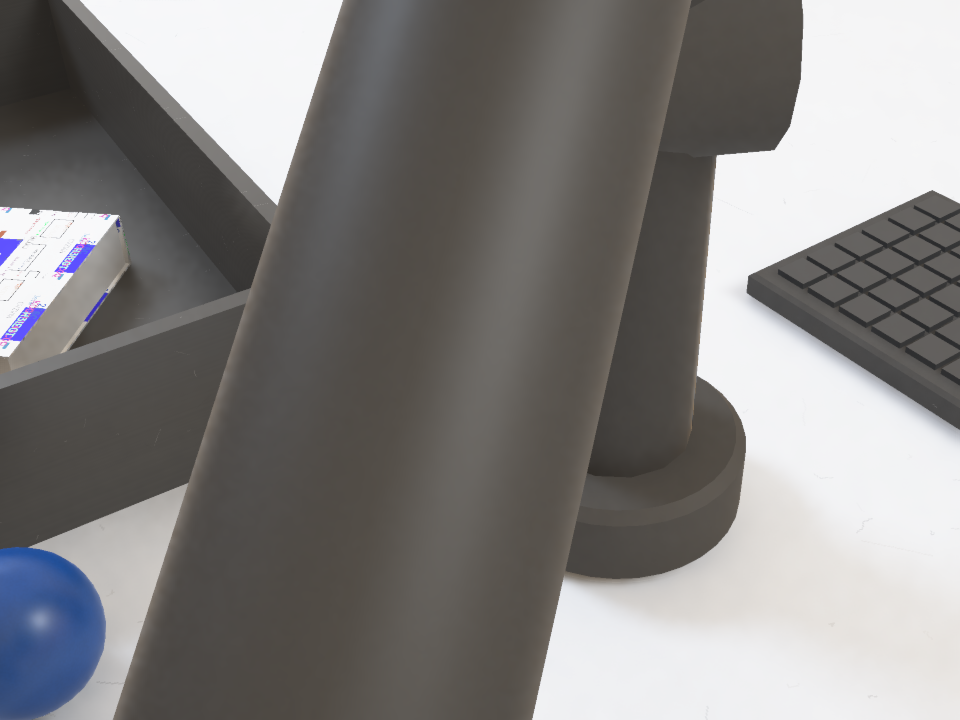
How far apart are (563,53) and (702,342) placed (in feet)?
1.312

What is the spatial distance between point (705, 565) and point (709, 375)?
0.114 meters

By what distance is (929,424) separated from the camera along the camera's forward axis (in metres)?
0.524

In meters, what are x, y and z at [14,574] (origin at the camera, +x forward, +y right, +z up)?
(0.399, -0.148, -0.068)

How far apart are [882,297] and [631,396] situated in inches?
7.63

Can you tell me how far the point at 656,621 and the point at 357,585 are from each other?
0.303m

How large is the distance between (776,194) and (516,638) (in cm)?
54.4

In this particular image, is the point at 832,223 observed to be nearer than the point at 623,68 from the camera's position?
No

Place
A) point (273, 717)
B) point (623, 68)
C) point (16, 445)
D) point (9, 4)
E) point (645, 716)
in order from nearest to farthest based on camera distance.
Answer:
1. point (273, 717)
2. point (623, 68)
3. point (645, 716)
4. point (16, 445)
5. point (9, 4)

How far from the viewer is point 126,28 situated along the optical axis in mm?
888

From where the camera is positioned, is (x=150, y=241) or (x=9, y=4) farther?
(x=9, y=4)

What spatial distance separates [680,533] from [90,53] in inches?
18.28

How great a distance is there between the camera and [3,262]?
59.0cm

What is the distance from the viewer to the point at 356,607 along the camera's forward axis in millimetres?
159

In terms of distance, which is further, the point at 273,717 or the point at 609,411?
the point at 609,411

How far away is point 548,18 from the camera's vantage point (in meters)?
0.187

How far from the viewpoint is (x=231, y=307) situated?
1.571 ft

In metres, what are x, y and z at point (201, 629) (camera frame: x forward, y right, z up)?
(0.164, -0.036, -0.035)

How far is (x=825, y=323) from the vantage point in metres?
0.563

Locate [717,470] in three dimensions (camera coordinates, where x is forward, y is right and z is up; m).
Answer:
(0.456, 0.087, -0.040)

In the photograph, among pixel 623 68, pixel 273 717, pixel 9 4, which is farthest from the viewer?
pixel 9 4

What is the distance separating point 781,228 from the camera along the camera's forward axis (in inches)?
25.56

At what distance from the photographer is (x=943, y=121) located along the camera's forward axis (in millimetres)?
735
